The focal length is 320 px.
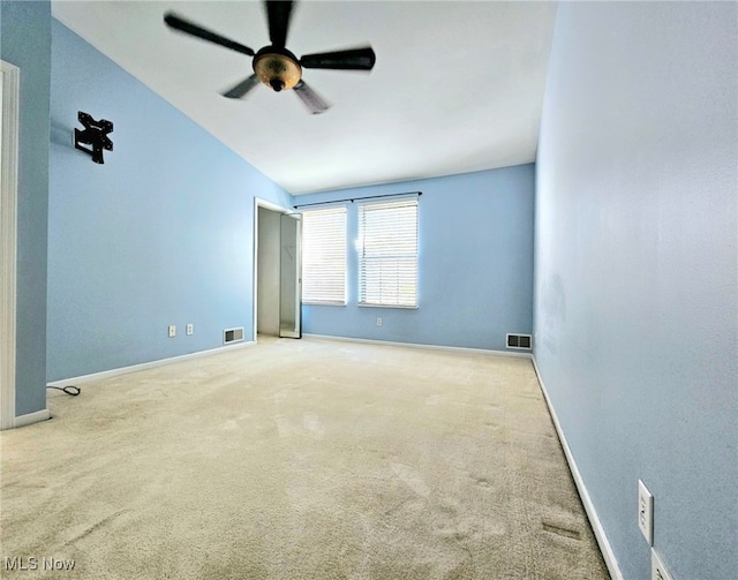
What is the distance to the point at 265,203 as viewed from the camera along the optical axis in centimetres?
513

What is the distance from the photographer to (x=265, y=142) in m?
4.12

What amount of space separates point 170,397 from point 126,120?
280 centimetres

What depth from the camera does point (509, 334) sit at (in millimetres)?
4277

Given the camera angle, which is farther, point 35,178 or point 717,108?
point 35,178

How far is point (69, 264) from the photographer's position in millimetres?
2816

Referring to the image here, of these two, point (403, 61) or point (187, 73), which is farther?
point (187, 73)

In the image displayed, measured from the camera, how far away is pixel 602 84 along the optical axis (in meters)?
1.17

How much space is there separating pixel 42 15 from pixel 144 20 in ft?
2.26

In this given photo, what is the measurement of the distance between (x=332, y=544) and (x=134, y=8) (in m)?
3.74

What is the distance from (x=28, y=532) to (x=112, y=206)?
2918 mm

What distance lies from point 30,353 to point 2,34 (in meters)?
1.97

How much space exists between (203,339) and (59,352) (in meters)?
1.47

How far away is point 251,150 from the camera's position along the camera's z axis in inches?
172

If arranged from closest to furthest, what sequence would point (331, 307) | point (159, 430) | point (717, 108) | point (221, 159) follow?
1. point (717, 108)
2. point (159, 430)
3. point (221, 159)
4. point (331, 307)

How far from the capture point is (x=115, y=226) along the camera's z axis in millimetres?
3156

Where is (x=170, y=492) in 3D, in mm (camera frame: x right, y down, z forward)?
(-852, 870, 1363)

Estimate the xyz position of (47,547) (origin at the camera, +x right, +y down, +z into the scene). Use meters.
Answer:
(-1.08, 0.87, 1.07)

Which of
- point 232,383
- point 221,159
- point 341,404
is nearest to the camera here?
point 341,404

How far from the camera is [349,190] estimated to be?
209 inches

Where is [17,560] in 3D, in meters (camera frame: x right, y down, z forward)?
(-1.12, 0.87, 1.02)

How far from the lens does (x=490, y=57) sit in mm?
2514

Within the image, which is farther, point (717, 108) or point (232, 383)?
point (232, 383)
